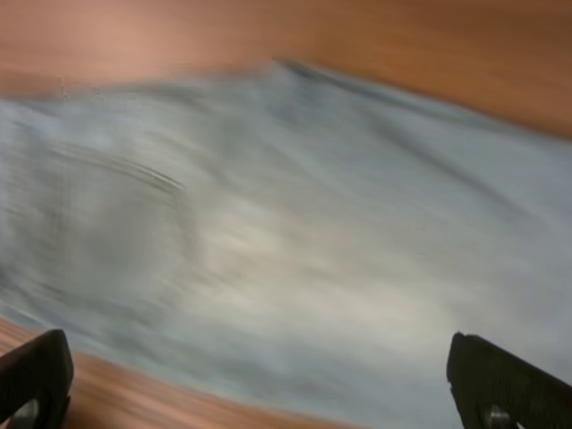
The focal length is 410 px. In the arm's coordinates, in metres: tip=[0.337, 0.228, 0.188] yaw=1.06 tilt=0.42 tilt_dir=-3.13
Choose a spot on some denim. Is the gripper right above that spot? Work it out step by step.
Denim: pixel (262, 225)
Where the gripper would land: (330, 232)
Gap right in the picture ~ -0.050 m
Gap up in the picture ~ 0.004 m
Picture right, in the arm's axes = (cos(yaw), sin(yaw)) = (cos(1.06), sin(1.06)) = (0.489, 0.872)
Picture up, in the arm's axes = (-sin(yaw), cos(yaw)) = (-0.872, 0.489)
Move = gap right * picture right + gap up * picture up = -0.050 * (0.489, 0.872) + 0.004 * (-0.872, 0.489) = (-0.028, -0.042) m
New position = tip + move = (0.337, 0.228) + (-0.028, -0.042) = (0.309, 0.186) m
Length of the move = sqrt((-0.028)**2 + (-0.042)**2) = 0.050 m
Lined up (within 0.02 m)? 0.050 >= 0.02, so no
